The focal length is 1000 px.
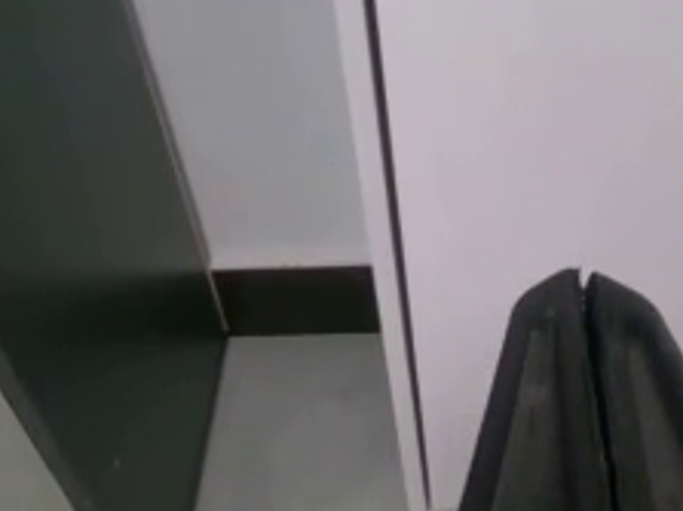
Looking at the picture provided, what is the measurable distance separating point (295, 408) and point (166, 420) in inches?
4.15

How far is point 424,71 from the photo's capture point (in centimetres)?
31.1

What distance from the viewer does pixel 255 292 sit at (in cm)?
71.0

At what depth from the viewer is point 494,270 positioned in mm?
367

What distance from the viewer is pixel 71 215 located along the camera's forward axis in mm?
502

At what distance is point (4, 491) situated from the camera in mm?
494

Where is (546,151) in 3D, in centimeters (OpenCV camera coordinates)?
(6.8, -3.4, 32.7)

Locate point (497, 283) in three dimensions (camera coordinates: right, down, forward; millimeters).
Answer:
(59, 10, 371)

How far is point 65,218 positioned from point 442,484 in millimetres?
214

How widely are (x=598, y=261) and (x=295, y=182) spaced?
12.74 inches

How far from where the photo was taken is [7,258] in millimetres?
437

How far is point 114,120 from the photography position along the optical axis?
0.560 meters

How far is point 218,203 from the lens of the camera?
2.209 feet

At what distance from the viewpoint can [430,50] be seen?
1.004 feet

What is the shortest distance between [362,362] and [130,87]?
0.246 metres

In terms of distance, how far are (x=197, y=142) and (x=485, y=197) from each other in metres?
0.333

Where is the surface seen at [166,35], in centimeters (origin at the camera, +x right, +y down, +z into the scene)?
(-9.4, -12.2, 59.6)
